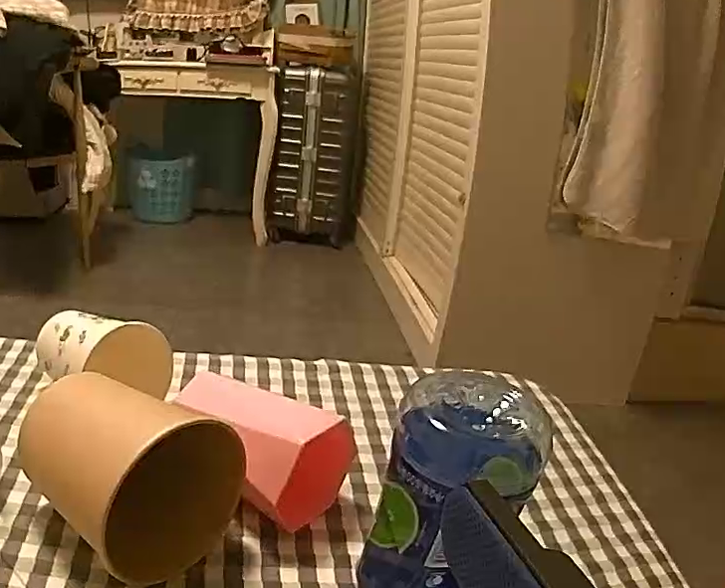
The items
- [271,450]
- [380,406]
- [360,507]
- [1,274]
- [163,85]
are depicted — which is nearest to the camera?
[271,450]

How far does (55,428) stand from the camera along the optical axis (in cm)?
25.7

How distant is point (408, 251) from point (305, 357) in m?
0.561

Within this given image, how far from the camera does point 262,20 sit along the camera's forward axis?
95.20 inches

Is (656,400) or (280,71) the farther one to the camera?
(280,71)

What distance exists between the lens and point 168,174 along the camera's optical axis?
97.26 inches

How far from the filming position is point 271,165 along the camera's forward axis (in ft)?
7.765

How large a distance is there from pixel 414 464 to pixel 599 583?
0.166 metres

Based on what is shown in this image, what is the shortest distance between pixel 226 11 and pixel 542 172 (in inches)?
65.03

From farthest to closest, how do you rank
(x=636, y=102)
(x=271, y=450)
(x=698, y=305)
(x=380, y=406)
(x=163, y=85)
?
(x=163, y=85) > (x=698, y=305) > (x=636, y=102) > (x=380, y=406) > (x=271, y=450)

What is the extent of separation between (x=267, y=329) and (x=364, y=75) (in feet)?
4.594

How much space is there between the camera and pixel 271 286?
6.810ft

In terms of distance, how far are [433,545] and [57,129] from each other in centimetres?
184.9

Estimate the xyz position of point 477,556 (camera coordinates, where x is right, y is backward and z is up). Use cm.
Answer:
(2.3, -10.5, -4.7)

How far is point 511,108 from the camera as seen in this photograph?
1270mm

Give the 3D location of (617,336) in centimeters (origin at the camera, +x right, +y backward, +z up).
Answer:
(69.3, -154.2, -10.6)

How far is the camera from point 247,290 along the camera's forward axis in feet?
6.574

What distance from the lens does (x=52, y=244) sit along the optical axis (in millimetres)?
2137

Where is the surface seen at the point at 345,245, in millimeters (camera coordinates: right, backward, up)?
(-71, -2592, 204)

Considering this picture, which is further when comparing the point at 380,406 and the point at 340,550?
the point at 380,406

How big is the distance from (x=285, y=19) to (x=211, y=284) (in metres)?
1.297

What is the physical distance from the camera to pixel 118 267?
6.651 feet

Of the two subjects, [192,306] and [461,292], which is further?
[192,306]
